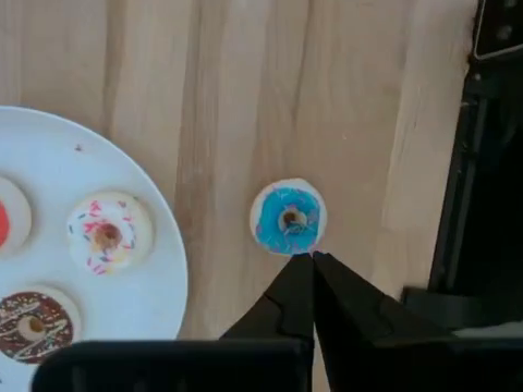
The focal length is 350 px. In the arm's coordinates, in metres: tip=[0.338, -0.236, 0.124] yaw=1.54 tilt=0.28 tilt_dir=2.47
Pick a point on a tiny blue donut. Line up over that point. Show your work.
Tiny blue donut: at (291, 216)
Going straight down, the gripper lands at: (262, 209)
Gap right in the image ≈ 0.018 m
Gap up in the image ≈ -0.004 m
Image right, in the arm's axes = (cos(yaw), sin(yaw)) = (cos(1.54), sin(1.54)) = (0.031, 1.000)
Image up, in the arm's axes = (-sin(yaw), cos(yaw)) = (-1.000, 0.031)
Move = gap right × image right + gap up × image up = 0.018 × (0.031, 1.000) + (-0.004) × (-1.000, 0.031) = (0.005, 0.018) m
New position = tip + move = (0.338, -0.236) + (0.005, 0.018) = (0.343, -0.218) m
Distance to move = √(0.005² + 0.018²) = 0.019 m
Lined up before moving (within 0.02 m)? 0.019 < 0.02, so yes
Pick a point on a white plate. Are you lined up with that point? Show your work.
White plate: at (34, 143)
Going straight down, the gripper lands at: (262, 209)
Gap right in the image ≈ -0.131 m
Gap up in the image ≈ 0.041 m
Image right, in the arm's axes = (cos(yaw), sin(yaw)) = (cos(1.54), sin(1.54)) = (0.031, 1.000)
Image up, in the arm's axes = (-sin(yaw), cos(yaw)) = (-1.000, 0.031)
Move = gap right × image right + gap up × image up = -0.131 × (0.031, 1.000) + 0.041 × (-1.000, 0.031) = (-0.045, -0.130) m
New position = tip + move = (0.338, -0.236) + (-0.045, -0.130) = (0.293, -0.366) m
Distance to move = √((-0.045)² + (-0.130)²) = 0.138 m
Lined up (within 0.02 m)? 0.138 ≥ 0.02, so no
